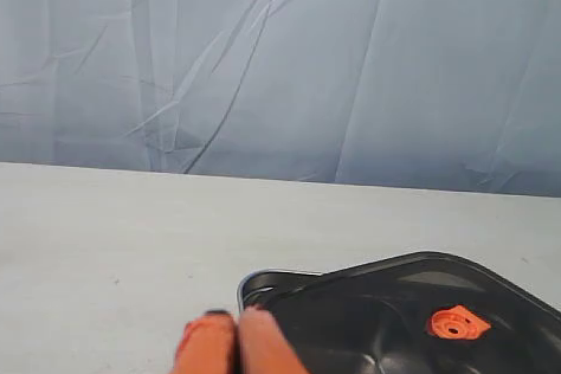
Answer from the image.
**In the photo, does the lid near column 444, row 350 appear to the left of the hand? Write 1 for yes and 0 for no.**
0

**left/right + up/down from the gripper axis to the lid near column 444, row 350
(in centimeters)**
14.7 to the right and 16.9 down

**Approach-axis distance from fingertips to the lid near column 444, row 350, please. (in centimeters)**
24.4

